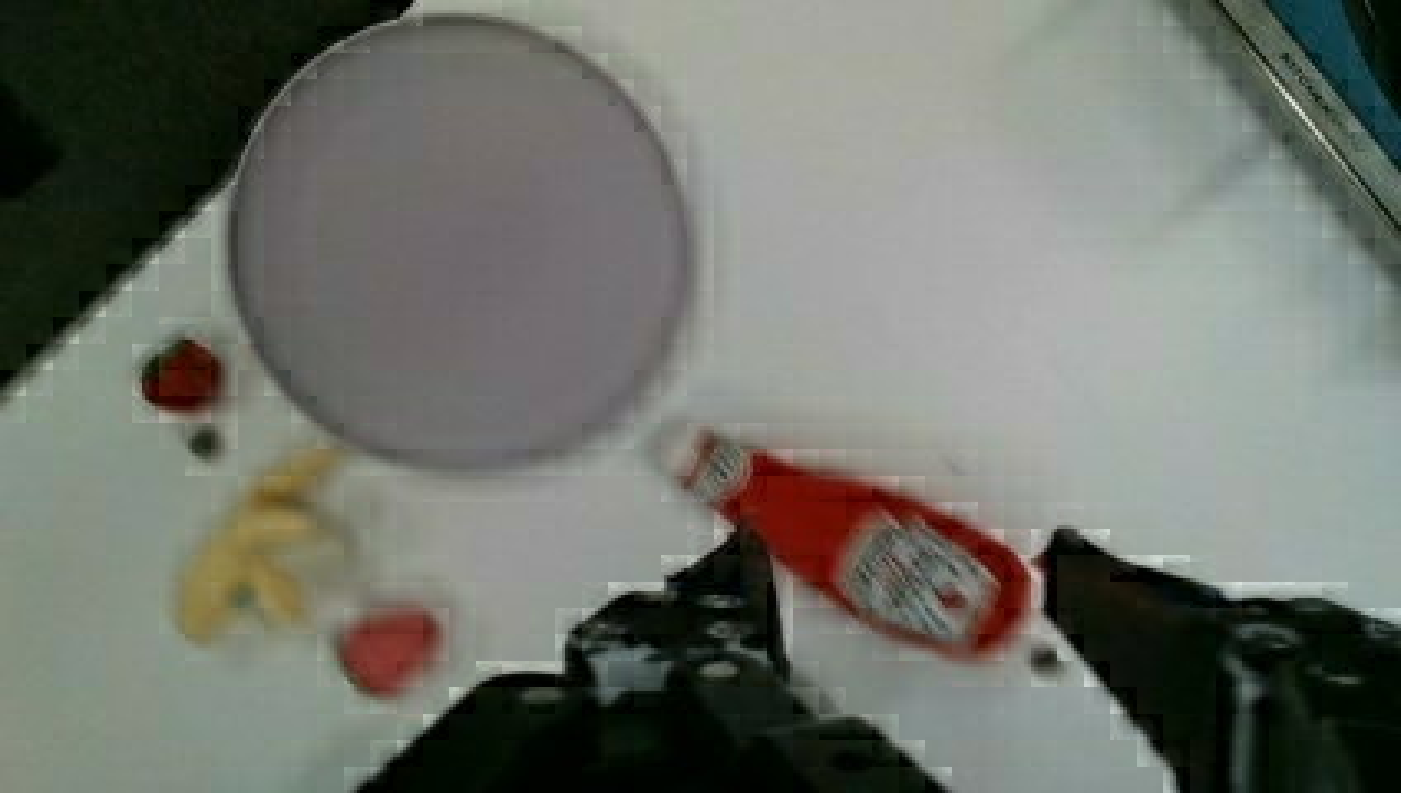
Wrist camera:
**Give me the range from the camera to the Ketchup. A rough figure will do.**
Close to 519mm.

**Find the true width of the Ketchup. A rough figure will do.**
About 60mm, judging by the image.

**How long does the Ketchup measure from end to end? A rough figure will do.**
I'd guess 194mm.

